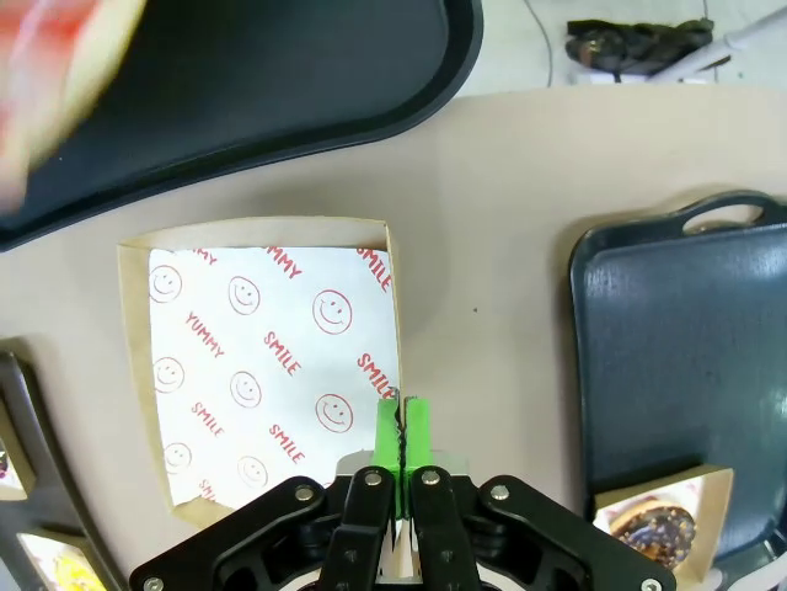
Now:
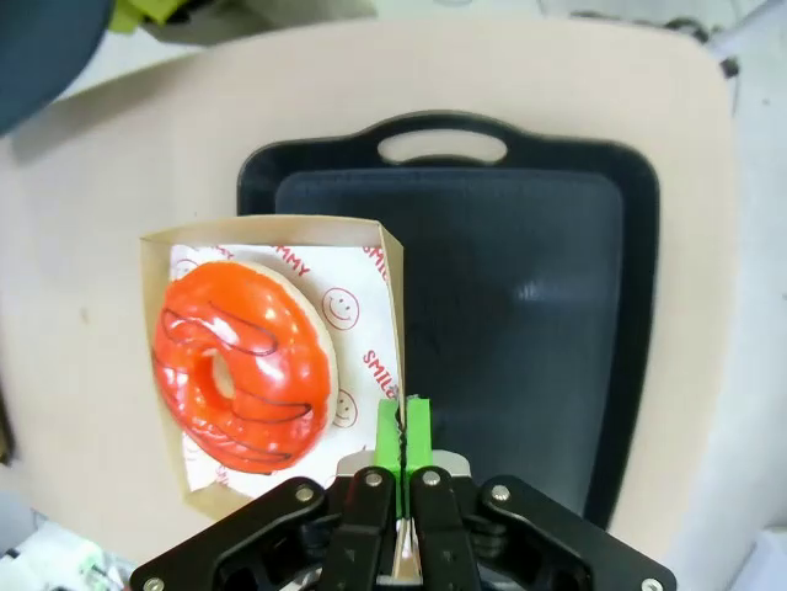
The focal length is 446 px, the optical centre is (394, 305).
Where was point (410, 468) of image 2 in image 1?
on the gripper
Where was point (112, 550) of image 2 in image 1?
out of view
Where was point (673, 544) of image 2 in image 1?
out of view
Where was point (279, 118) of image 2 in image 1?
[569, 194]
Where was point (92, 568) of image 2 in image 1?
out of view
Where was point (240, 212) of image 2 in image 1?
[574, 306]
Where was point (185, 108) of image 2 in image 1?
[434, 182]
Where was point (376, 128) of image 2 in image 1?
[690, 210]
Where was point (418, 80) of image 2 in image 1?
[685, 152]
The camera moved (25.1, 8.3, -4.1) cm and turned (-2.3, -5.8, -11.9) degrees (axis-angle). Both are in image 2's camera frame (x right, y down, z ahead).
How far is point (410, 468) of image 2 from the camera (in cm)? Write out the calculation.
Same point in image 1: it moves with the camera, so can't triangulate
Depth by eye ≈ 11.1 cm
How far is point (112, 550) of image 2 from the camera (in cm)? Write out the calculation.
Same point in image 1: out of view, so can't triangulate
Depth by eye ≈ 47.2 cm
